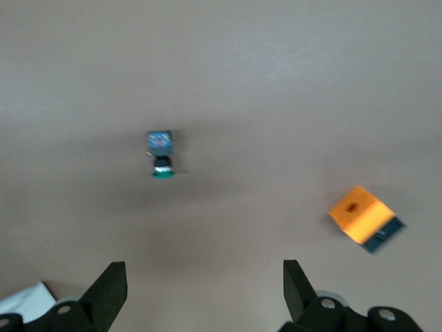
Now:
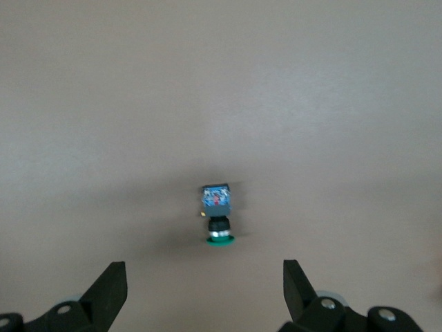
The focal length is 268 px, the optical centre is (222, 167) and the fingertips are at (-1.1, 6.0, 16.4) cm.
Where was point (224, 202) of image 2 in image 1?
[166, 145]
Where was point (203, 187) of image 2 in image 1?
[148, 132]
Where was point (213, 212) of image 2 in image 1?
[157, 153]
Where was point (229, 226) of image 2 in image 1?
[170, 164]
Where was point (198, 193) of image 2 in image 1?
[147, 137]
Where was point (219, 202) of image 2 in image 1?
[162, 145]
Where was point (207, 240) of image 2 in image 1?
[152, 174]
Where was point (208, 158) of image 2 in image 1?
[155, 109]
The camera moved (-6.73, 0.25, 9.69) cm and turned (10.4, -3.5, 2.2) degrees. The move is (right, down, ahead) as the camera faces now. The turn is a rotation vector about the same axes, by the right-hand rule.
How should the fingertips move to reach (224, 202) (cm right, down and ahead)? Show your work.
Match in image 1: (166, 145)
Lens distortion: small
Corrected for the turn = (166, 145) rotated by (-10.4, 3.5, -2.2) degrees = (183, 196)
Disparity in x = 183 - 224 = -41 px
Pixels from centre = 183 - 222 = -39 px
Depth = (focal length · move right - pixels from centre · move ahead) / disparity = (268 · (-6.73) - (-39) · 9.69) / (-41) = (-1803.64 - (-377.91)) / (-41) = -1425.73 / (-41) = 34.8 cm
Right of the camera = (x - centre x) · depth / focal length = (224 - 222) · 34.8 / 268 = 0.3 cm
Down from the camera = (y - centre y) · depth / focal length = (202 - 167) · 34.8 / 268 = 4.5 cm
From the fingertips = (right, down, depth) - fingertips = (0.3, 4.5, 34.8) - (-1.1, 6.0, 16.4) = (1.4, -1.5, 18.4) cm
Would the fingertips close on that exact spot? no
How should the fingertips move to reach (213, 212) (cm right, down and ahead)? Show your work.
Match in image 1: (157, 153)
Lens distortion: small
Corrected for the turn = (157, 153) rotated by (-10.4, 3.5, -2.2) degrees = (174, 204)
Disparity in x = 174 - 213 = -39 px
Pixels from centre = 174 - 222 = -48 px
Depth = (focal length · move right - pixels from centre · move ahead) / disparity = (268 · (-6.73) - (-48) · 9.69) / (-39) = (-1803.64 - (-465.12)) / (-39) = -1338.52 / (-39) = 34.3 cm
Right of the camera = (x - centre x) · depth / focal length = (213 - 222) · 34.3 / 268 = -1.2 cm
Down from the camera = (y - centre y) · depth / focal length = (212 - 167) · 34.3 / 268 = 5.8 cm
From the fingertips = (right, down, depth) - fingertips = (-1.2, 5.8, 34.3) - (-1.1, 6.0, 16.4) = (-0.1, -0.2, 17.9) cm
Would the fingertips close on that exact spot? no
